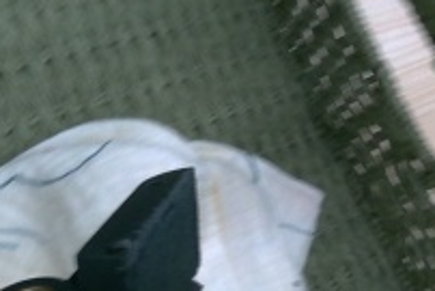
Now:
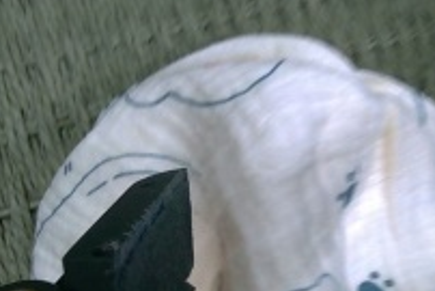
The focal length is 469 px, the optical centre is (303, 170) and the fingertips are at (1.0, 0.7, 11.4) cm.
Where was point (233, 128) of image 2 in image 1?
[67, 199]
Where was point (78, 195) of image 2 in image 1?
out of view
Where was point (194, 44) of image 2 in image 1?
[51, 132]
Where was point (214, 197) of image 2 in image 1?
[57, 258]
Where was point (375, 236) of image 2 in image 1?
[220, 278]
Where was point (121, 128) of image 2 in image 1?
out of view
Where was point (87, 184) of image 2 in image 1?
out of view
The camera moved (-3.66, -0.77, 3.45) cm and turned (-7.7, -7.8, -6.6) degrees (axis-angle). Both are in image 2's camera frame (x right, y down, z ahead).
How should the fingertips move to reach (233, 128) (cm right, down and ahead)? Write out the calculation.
Match in image 1: (67, 199)
Lens distortion: small
Corrected for the turn = (67, 199) rotated by (7.7, 7.8, 6.6) degrees = (143, 114)
Parallax in x = 143 − 233 = -90 px
Pixels from centre = 143 − 303 = -160 px
Depth = (focal length × move right − pixels from centre × move ahead) ÷ parallax = (469 × (-3.66) − (-160) × 3.45) ÷ (-90) = (-1716.54 − (-552)) ÷ (-90) = -1164.54 ÷ (-90) = 12.9 cm
Right of the camera = (x − centre x) × depth ÷ focal length = (233 − 303) × 12.9 ÷ 469 = -1.9 cm
Down from the camera = (y − centre y) × depth ÷ focal length = (128 − 170) × 12.9 ÷ 469 = -1.2 cm
Offset = (right, down, depth) − fingertips = (-1.9, -1.2, 12.9) − (1.0, 0.7, 11.4) = (-2.9, -1.9, 1.5) cm
Between the fingers? no
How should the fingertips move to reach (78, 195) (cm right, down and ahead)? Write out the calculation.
Match in image 1: out of view, so can't triangulate
Depth by eye ≈ 13.7 cm
Right of the camera = (x − centre x) × depth ÷ focal length = (78 − 303) × 13.7 ÷ 469 = -6.6 cm
Down from the camera = (y − centre y) × depth ÷ focal length = (195 − 170) × 13.7 ÷ 469 = 0.7 cm
Offset = (right, down, depth) − fingertips = (-6.6, 0.7, 13.7) − (1.0, 0.7, 11.4) = (-7.6, 0.0, 2.3) cm
Between the fingers? no
